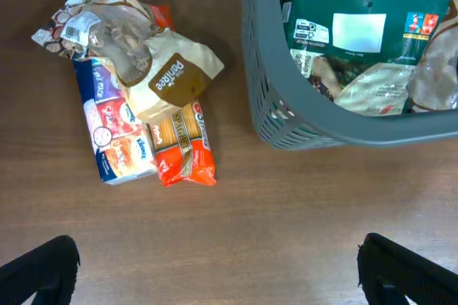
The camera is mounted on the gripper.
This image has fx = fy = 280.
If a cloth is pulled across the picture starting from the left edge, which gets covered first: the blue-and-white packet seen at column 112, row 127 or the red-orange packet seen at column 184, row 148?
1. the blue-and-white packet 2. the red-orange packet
1
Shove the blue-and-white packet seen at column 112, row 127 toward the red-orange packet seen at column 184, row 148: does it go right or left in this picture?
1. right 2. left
1
